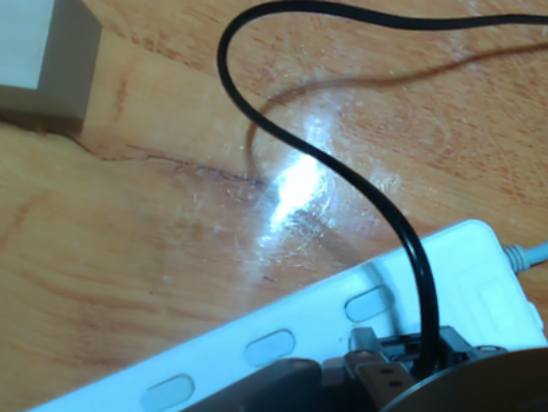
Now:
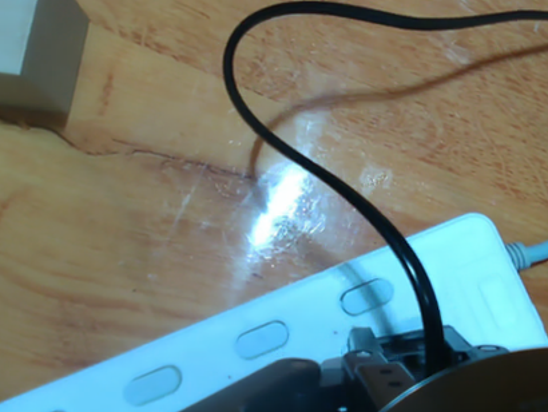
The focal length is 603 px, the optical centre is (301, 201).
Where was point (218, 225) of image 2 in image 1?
[230, 230]
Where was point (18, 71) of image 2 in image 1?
[35, 85]
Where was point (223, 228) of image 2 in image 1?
[236, 232]
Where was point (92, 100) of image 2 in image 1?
[107, 107]
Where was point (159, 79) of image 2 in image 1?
[172, 85]
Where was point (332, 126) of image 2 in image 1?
[341, 131]
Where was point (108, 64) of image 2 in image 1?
[122, 71]
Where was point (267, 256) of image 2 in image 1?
[278, 259]
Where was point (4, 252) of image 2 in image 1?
[25, 255]
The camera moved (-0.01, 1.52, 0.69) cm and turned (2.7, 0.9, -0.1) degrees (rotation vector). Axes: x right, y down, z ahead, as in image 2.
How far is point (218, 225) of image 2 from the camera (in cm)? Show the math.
Match in image 1: (230, 230)
Lens distortion: small
Corrected for the turn = (230, 230) rotated by (-2.7, -0.9, 0.1) degrees = (220, 259)
Parallax in y = 259 - 225 = 34 px
Pixels from centre = 259 - 201 = 58 px
Depth = (focal length * move down - pixels from centre * move ahead) / parallax = (603 * 1.52 - 58 * 0.69) / 34 = (916.56 - 40.02) / 34 = 876.54 / 34 = 25.8 cm
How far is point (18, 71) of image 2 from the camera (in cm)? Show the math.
Match in image 1: (35, 85)
Lens distortion: small
Corrected for the turn = (35, 85) rotated by (-2.7, -0.9, 0.1) degrees = (26, 113)
Parallax in y = 113 - 71 = 42 px
Pixels from centre = 113 - 201 = -88 px
Depth = (focal length * move down - pixels from centre * move ahead) / parallax = (603 * 1.52 - (-88) * 0.69) / 42 = (916.56 - (-60.72)) / 42 = 977.28 / 42 = 23.3 cm
